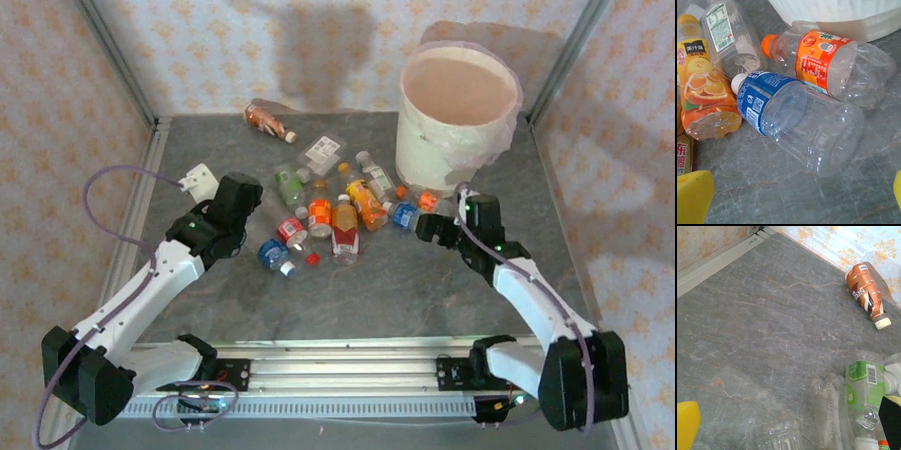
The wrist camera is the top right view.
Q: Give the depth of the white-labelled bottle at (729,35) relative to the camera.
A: Estimated at 21.8 centimetres.
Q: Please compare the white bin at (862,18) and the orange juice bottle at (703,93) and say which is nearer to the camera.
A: It looks like the white bin is nearer.
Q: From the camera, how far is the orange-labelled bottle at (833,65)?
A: About 15.9 centimetres from the camera.
